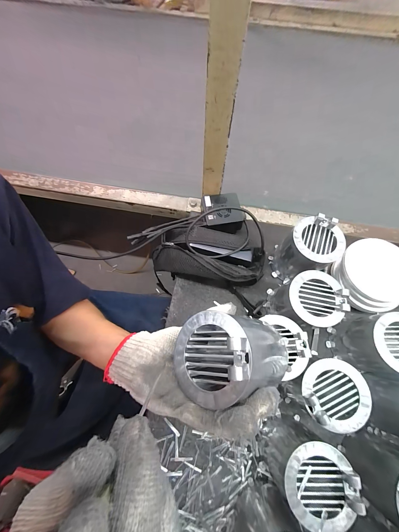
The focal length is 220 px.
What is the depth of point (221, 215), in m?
0.443
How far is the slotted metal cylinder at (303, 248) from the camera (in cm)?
41.4
